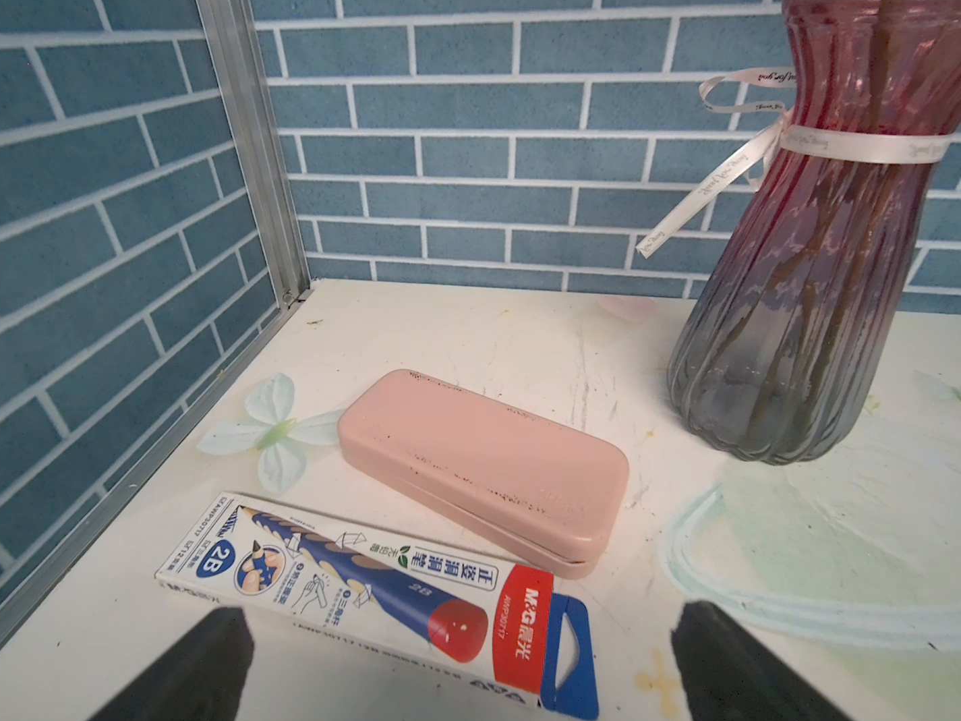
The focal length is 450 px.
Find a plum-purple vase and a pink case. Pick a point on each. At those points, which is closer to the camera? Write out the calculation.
Plum-purple vase: pixel (900, 52), depth ≈ 16.1 cm
Pink case: pixel (527, 480), depth ≈ 23.1 cm
Comparison: 16.1 < 23.1
Answer: plum-purple vase
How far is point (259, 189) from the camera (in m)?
0.459
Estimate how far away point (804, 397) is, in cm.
23.7
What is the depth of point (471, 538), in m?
0.234
